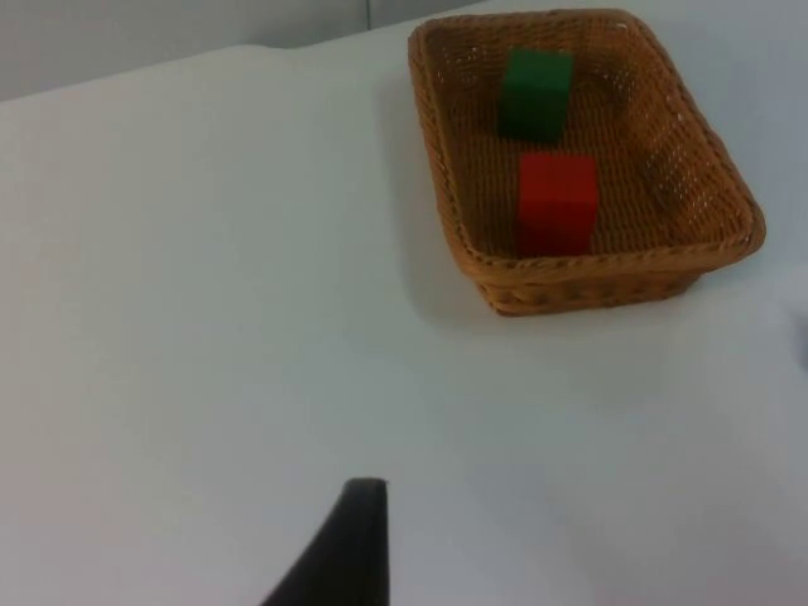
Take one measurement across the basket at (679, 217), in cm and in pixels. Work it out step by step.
Physical size ~ 19.7 cm
Edge pixels: (434, 183), (707, 125)
Size in pixels = sqrt((707 - 434)**2 + (183 - 125)**2) = 279 px
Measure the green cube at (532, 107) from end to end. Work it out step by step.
Physical size ~ 6.5 cm
Edge pixels: (529, 139), (540, 52)
Size in pixels = sqrt((540 - 529)**2 + (139 - 52)**2) = 88 px
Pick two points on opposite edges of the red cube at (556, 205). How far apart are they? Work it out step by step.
Physical size ~ 4.9 cm
Edge pixels: (519, 204), (595, 208)
Size in pixels = sqrt((595 - 519)**2 + (208 - 204)**2) = 76 px
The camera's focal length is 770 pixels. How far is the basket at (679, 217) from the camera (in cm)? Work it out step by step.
Depth = focal length * physical size / size in pixels = 770 * 19.7 / 279 = 54.4 cm
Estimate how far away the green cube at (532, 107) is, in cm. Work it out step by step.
Depth = focal length * physical size / size in pixels = 770 * 6.5 / 88 = 56.9 cm
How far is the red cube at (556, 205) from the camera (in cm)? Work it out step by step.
Depth = focal length * physical size / size in pixels = 770 * 4.9 / 76 = 49.6 cm
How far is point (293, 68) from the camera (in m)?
0.701
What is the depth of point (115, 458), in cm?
44.4
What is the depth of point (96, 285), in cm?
53.0
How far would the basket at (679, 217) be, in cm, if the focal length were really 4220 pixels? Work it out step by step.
Depth = focal length * physical size / size in pixels = 4220 * 19.7 / 279 = 298.0 cm
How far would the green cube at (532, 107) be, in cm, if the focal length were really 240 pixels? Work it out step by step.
Depth = focal length * physical size / size in pixels = 240 * 6.5 / 88 = 17.7 cm
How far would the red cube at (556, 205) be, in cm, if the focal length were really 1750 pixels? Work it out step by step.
Depth = focal length * physical size / size in pixels = 1750 * 4.9 / 76 = 112.8 cm
